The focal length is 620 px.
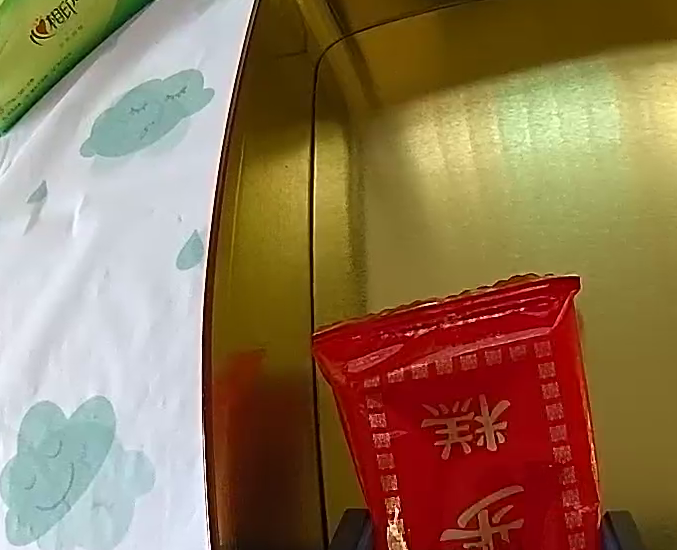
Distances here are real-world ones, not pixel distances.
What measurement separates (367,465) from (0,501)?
0.161 meters

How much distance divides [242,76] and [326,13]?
0.223ft

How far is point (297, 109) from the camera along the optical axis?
181mm

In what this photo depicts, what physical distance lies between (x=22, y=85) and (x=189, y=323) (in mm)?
210

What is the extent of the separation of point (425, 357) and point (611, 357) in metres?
0.046

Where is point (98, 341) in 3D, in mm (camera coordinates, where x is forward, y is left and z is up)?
(202, 84, -20)

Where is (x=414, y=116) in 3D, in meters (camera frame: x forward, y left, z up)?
(0.189, -0.022, 0.050)

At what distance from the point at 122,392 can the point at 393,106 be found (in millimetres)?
124

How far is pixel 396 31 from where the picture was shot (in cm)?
21.1

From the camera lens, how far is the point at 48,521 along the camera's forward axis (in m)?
0.180

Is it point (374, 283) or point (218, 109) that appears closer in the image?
point (374, 283)

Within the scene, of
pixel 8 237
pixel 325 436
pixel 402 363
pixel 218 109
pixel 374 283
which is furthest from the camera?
pixel 8 237

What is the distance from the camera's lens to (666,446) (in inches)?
4.62

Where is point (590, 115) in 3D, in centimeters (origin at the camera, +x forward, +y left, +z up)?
(16.5, -7.1, 4.9)

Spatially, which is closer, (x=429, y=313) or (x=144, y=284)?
(x=429, y=313)

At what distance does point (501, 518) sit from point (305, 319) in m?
0.073

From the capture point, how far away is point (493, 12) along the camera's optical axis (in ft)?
0.652

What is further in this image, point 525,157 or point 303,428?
point 525,157

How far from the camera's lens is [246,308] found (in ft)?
0.422

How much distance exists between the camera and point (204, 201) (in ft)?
0.687

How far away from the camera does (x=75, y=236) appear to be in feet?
0.770

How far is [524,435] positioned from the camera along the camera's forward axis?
11.0cm

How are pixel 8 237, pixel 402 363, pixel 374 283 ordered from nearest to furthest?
pixel 402 363 < pixel 374 283 < pixel 8 237
